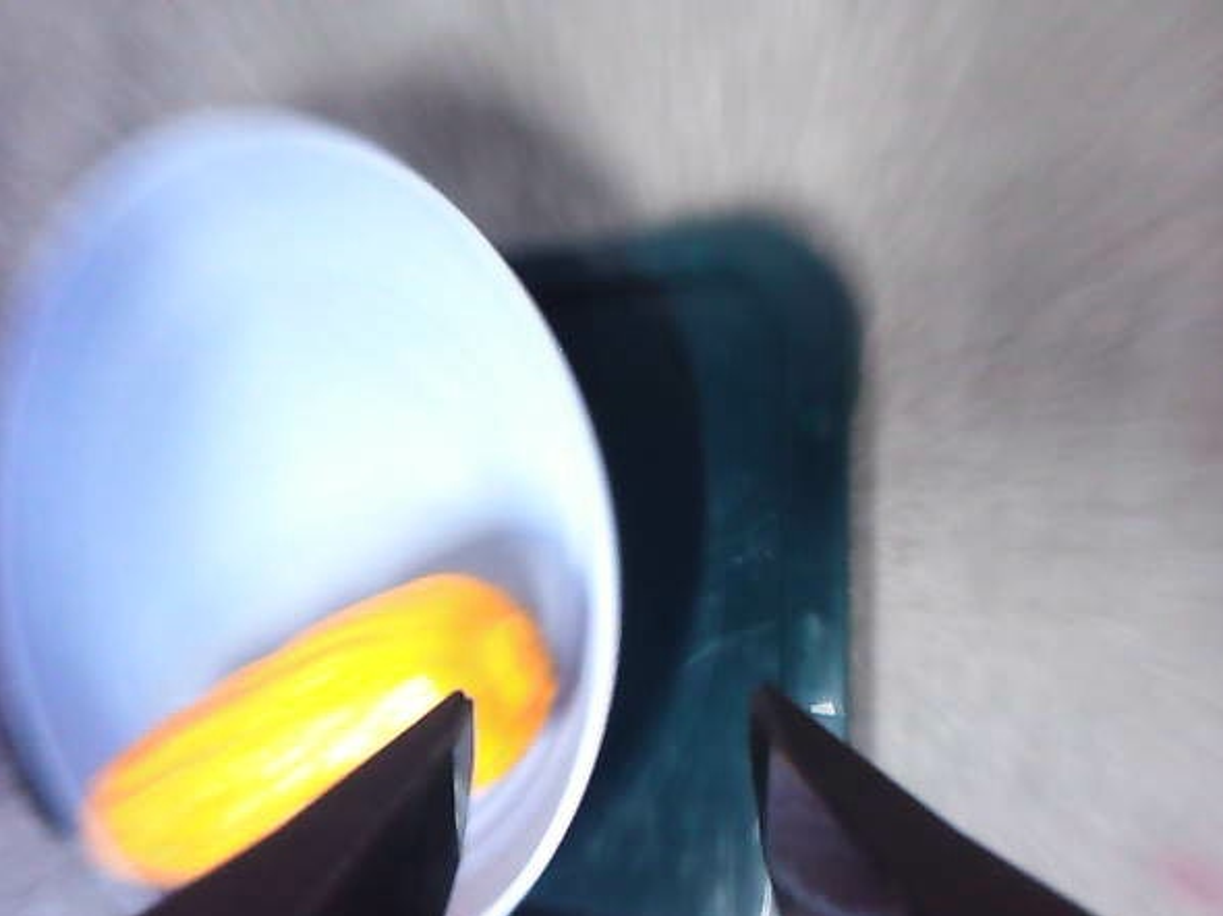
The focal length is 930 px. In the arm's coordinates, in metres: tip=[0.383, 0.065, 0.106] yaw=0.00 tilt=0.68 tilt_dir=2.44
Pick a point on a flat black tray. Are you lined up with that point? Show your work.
Flat black tray: pixel (738, 583)
Where the gripper would land if it went straight down: (803, 660)
Error right in the image ≈ -0.013 m
Error up in the image ≈ 0.014 m
Image right, in the arm's axes = (cos(yaw), sin(yaw)) = (cos(0.00), sin(0.00)) = (1.000, 0.000)
Image up, in the arm's axes = (-sin(yaw), cos(yaw)) = (0.000, 1.000)
Move = error right * image right + error up * image up = -0.013 * (1.000, 0.000) + 0.014 * (0.000, 1.000) = (-0.013, 0.014) m
Goal = tip + move = (0.383, 0.065) + (-0.013, 0.014) = (0.370, 0.079) m
Distance to move = sqrt((-0.013)^2 + 0.014^2) = 0.019 m
Lined up (within 0.02 m)? 0.019 < 0.02, so yes
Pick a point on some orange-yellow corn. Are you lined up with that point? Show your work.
Orange-yellow corn: pixel (314, 722)
Where the gripper would land if it went straight down: (803, 660)
Error right in the image ≈ -0.084 m
Error up in the image ≈ -0.014 m
Image right, in the arm's axes = (cos(yaw), sin(yaw)) = (cos(0.00), sin(0.00)) = (1.000, 0.000)
Image up, in the arm's axes = (-sin(yaw), cos(yaw)) = (0.000, 1.000)
Move = error right * image right + error up * image up = -0.084 * (1.000, 0.000) + (-0.014) * (0.000, 1.000) = (-0.084, -0.014) m
Goal = tip + move = (0.383, 0.065) + (-0.084, -0.014) = (0.299, 0.051) m
Distance to move = sqrt((-0.084)^2 + (-0.014)^2) = 0.085 m
Lined up (within 0.02 m)? 0.085 >= 0.02, so no
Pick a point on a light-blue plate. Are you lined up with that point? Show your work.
Light-blue plate: pixel (222, 374)
Where the gripper would land if it went straight down: (803, 660)
Error right in the image ≈ -0.155 m
Error up in the image ≈ 0.067 m
Image right, in the arm's axes = (cos(yaw), sin(yaw)) = (cos(0.00), sin(0.00)) = (1.000, 0.000)
Image up, in the arm's axes = (-sin(yaw), cos(yaw)) = (0.000, 1.000)
Move = error right * image right + error up * image up = -0.155 * (1.000, 0.000) + 0.067 * (0.000, 1.000) = (-0.155, 0.067) m
Goal = tip + move = (0.383, 0.065) + (-0.155, 0.067) = (0.228, 0.132) m
Distance to move = sqrt((-0.155)^2 + 0.067^2) = 0.169 m
Lined up (within 0.02 m)? 0.169 >= 0.02, so no
